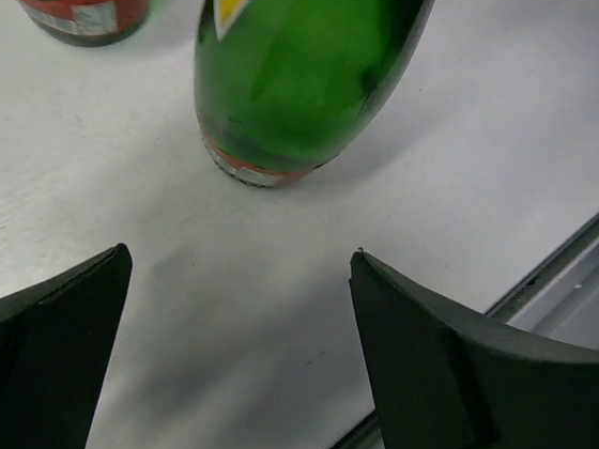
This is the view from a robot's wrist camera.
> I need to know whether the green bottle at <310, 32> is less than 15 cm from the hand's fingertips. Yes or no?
yes
